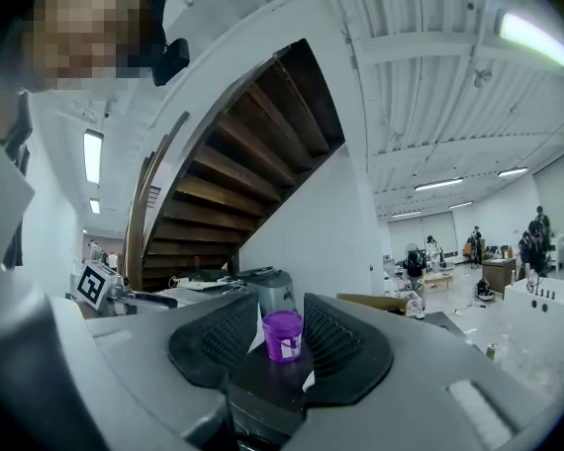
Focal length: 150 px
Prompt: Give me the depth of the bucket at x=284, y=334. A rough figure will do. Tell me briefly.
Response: The depth of the bucket at x=284, y=334 is 49cm.

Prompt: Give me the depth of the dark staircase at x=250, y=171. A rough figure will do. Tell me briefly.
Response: The depth of the dark staircase at x=250, y=171 is 134cm.

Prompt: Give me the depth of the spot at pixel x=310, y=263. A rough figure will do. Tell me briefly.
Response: The depth of the spot at pixel x=310, y=263 is 164cm.

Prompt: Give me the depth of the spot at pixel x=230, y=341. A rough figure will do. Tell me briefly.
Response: The depth of the spot at pixel x=230, y=341 is 7cm.

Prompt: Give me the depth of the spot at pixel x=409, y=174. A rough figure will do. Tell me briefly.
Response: The depth of the spot at pixel x=409, y=174 is 236cm.

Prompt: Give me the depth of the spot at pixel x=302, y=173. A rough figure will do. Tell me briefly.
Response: The depth of the spot at pixel x=302, y=173 is 173cm.

